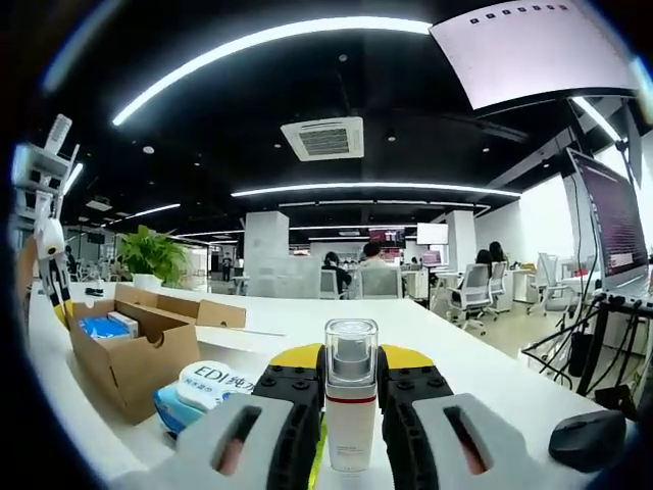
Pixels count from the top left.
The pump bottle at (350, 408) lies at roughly 0.1 metres from the camera.
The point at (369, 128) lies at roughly 2.4 metres from the camera.
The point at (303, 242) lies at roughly 4.8 metres from the camera.
